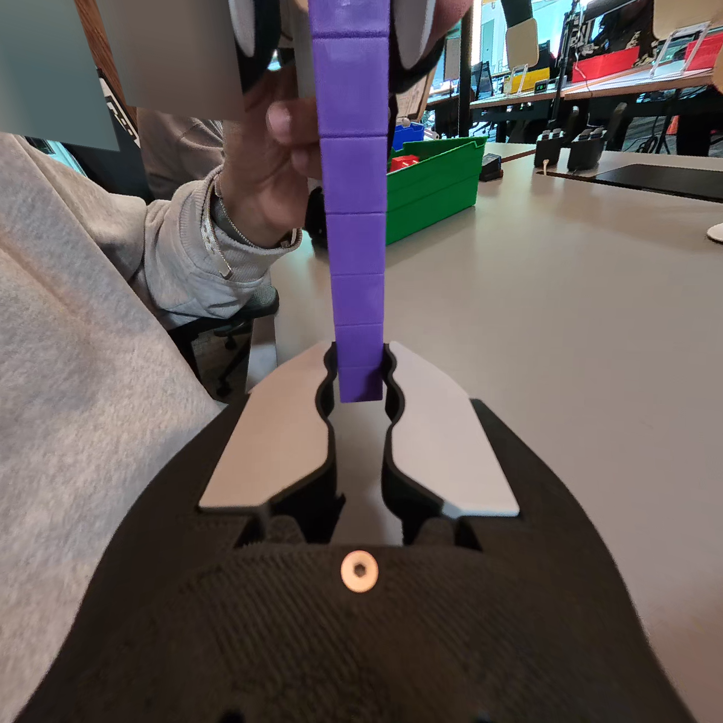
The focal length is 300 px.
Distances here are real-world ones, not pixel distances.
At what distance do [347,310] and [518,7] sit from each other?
3075 mm

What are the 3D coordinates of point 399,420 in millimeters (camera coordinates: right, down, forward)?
(11, 17, 87)

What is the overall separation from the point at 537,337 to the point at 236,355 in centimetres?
146.5

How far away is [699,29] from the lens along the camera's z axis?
1281mm

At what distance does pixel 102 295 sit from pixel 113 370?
0.064 metres

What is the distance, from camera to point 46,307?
0.197 metres

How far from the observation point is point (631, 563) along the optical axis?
0.141m

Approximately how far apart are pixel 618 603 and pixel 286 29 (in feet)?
0.814

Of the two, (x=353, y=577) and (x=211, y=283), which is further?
(x=211, y=283)

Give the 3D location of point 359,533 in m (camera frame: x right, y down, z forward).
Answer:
(-0.001, 0.099, 0.176)

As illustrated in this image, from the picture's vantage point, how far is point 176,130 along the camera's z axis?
81.5 centimetres

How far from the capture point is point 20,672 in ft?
0.395

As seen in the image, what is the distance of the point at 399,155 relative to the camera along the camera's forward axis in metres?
0.637

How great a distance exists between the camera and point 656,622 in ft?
0.412

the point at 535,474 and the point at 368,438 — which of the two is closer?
the point at 535,474

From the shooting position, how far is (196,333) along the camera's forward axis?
359 millimetres

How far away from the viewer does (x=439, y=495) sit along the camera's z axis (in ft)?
0.220

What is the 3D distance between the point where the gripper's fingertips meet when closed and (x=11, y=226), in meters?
0.252

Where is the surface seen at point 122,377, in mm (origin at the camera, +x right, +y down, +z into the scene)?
(-182, 12, 231)

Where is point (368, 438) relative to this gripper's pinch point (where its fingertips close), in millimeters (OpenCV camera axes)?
(5, 64, 78)

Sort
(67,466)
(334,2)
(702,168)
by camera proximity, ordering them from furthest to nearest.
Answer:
1. (702,168)
2. (67,466)
3. (334,2)

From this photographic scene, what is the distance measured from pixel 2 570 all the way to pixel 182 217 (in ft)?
0.809

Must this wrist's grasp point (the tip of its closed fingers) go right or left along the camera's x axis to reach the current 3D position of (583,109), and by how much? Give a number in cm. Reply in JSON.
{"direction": "right", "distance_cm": 127.2}

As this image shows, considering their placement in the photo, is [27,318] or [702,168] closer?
[27,318]

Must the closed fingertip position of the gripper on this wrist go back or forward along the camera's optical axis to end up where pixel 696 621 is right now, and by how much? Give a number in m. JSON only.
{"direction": "back", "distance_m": 0.022}

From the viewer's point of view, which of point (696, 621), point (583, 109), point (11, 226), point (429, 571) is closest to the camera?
point (429, 571)
